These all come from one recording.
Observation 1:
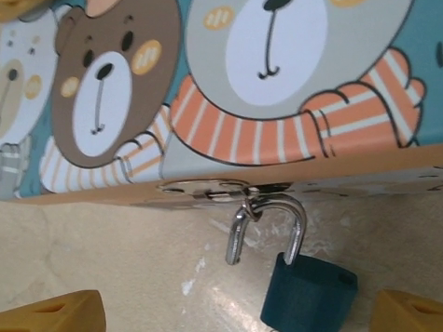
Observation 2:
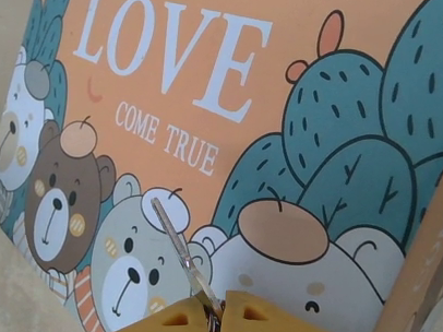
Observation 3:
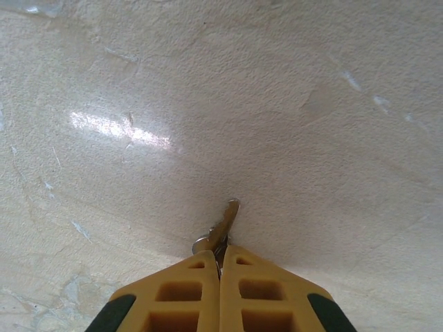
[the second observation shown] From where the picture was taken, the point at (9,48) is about 36.5 centimeters away.
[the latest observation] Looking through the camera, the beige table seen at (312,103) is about 6.7 centimeters away.
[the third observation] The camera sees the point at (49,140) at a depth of 8.0 centimeters.
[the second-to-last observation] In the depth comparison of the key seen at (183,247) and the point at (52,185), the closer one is the key seen at (183,247).
